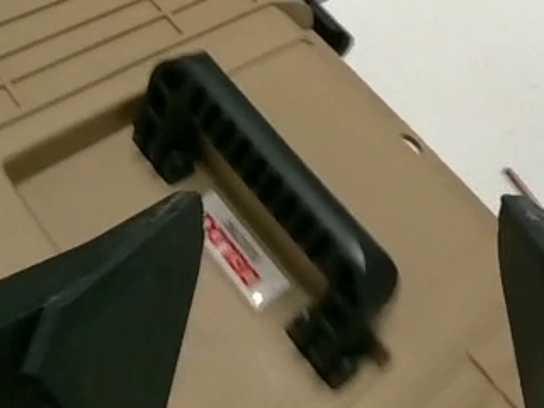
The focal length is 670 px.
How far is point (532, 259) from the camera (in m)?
0.117
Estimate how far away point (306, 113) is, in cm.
32.8
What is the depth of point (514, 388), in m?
0.270
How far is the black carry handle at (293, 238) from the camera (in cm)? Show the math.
True span ≈ 14.5 cm
Endpoints: (157, 68), (376, 343)
Span in the image = √((376 - 157)² + (343 - 68)²) = 352 px
Distance = focal length · true span / span in the image = 670 · 14.5 / 352 = 27.6 cm
